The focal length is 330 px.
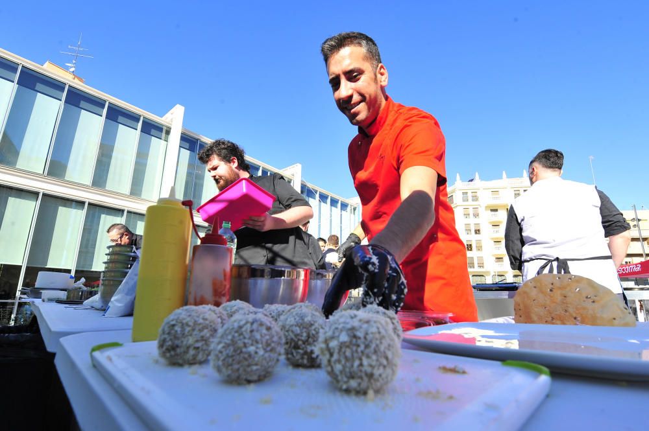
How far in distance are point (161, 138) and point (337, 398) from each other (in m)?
10.3

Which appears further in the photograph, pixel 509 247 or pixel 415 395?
pixel 509 247

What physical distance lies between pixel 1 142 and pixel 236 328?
930cm

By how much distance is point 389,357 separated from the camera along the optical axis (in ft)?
1.13

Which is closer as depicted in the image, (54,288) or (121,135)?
(54,288)

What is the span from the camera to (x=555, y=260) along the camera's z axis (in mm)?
2023

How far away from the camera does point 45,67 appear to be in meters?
7.50

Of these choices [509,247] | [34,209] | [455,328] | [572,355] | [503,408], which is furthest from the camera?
[34,209]

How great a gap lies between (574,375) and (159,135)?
34.2ft

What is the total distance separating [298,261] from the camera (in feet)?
6.70

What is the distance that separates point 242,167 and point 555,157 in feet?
7.10

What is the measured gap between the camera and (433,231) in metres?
1.27

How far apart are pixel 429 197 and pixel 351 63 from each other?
0.63 metres

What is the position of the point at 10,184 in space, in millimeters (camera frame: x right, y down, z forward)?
(-6574, -653, 6855)

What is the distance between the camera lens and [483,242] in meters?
37.1

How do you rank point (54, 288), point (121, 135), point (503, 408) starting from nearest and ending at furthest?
point (503, 408), point (54, 288), point (121, 135)

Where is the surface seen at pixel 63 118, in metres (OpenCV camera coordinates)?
(-6.03, -2.25, 7.57)

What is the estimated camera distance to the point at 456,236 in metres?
1.32

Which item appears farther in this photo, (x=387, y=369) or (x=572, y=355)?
(x=572, y=355)

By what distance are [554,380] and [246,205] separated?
106cm

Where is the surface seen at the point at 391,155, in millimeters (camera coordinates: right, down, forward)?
(255, -229, 1255)

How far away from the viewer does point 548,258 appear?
2057mm

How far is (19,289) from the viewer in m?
6.62
